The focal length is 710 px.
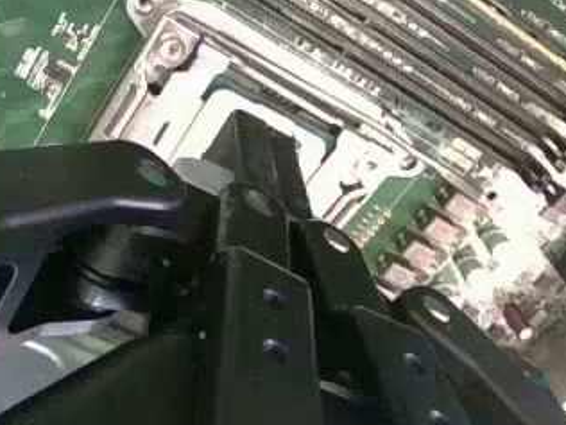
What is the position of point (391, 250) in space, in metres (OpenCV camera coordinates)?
(0.036, 0.013, 0.248)

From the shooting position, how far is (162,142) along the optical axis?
0.208 m

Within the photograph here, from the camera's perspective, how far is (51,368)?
239 mm

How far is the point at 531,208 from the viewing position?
0.247 metres

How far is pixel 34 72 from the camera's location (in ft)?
0.653

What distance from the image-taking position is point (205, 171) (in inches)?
5.31

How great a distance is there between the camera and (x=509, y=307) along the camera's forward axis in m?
0.267

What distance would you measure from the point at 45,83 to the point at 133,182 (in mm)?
111

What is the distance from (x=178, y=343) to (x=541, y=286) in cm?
20.7

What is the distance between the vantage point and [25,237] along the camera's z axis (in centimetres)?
8.8

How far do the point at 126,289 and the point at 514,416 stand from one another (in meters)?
0.059

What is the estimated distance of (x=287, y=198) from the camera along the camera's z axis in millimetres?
139

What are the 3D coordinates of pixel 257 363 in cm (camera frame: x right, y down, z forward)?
(-0.3, 1.7, 8.0)

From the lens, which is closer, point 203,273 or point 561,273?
point 203,273

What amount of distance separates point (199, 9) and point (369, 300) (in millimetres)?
113

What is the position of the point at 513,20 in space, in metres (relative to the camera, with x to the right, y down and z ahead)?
(0.065, -0.055, 0.209)

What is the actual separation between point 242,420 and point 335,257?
5.6 centimetres

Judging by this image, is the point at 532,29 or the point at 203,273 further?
the point at 532,29

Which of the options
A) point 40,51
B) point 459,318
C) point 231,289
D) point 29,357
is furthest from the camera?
point 29,357

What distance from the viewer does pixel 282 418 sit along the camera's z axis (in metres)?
0.074

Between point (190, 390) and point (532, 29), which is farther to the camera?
point (532, 29)

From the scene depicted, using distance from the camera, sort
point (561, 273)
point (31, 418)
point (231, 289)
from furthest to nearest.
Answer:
point (561, 273) > point (231, 289) > point (31, 418)
